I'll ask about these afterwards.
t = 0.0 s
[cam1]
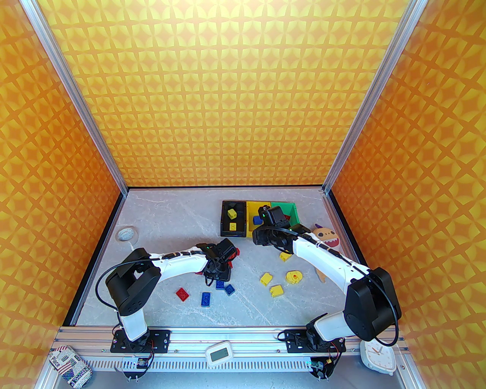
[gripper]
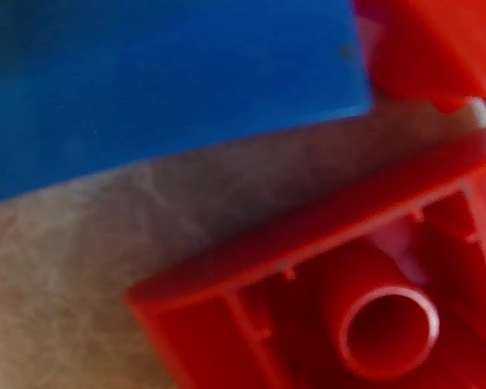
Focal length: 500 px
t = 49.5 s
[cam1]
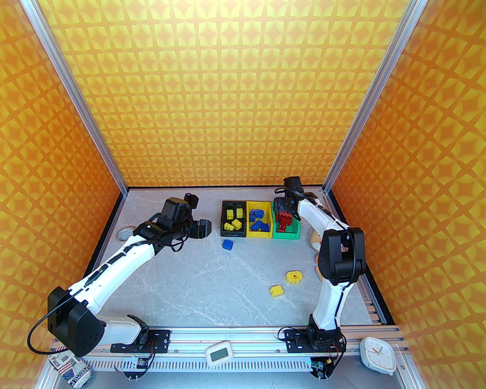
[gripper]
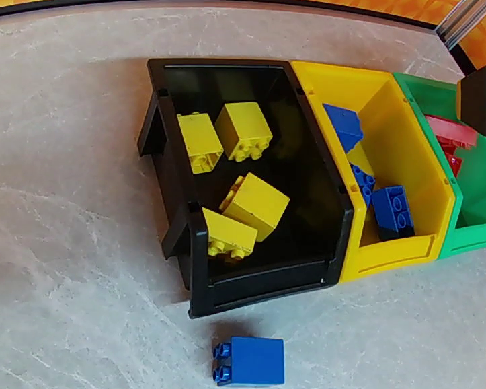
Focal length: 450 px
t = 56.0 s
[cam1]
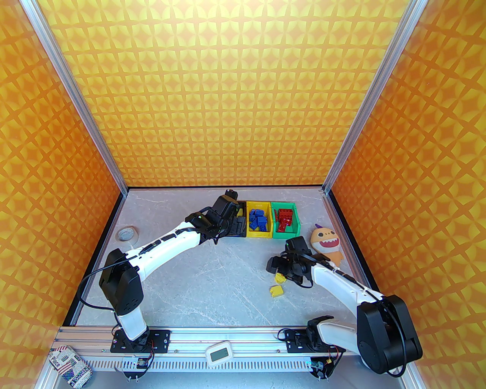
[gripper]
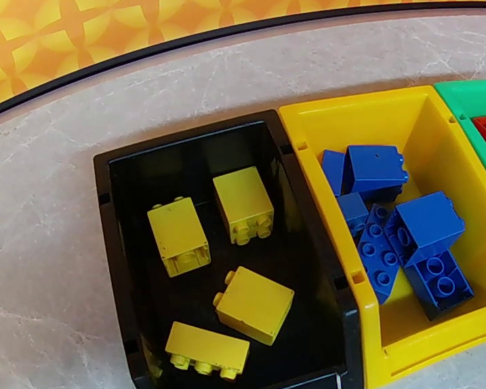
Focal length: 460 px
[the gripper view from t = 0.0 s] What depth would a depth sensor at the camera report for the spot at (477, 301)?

6.1 cm

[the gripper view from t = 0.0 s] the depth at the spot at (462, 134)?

7.5 cm

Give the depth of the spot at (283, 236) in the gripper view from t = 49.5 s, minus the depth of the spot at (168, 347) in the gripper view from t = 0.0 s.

31.1 cm

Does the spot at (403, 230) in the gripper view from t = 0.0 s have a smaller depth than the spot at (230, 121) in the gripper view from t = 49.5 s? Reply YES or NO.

YES

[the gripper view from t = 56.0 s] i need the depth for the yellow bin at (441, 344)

24.8 cm

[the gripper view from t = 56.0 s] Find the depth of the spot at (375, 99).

29.7 cm

